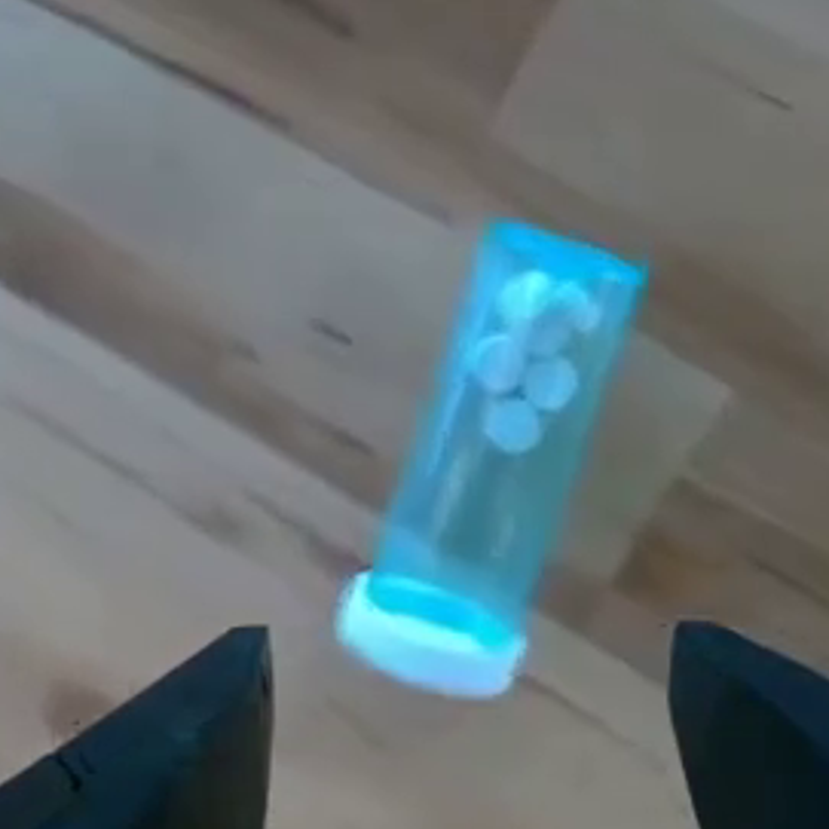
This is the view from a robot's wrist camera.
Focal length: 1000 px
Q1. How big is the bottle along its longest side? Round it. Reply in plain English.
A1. The length of the bottle is about 3 inches.

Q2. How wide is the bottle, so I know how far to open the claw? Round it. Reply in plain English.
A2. Edge to edge, the bottle spans 1 inch.

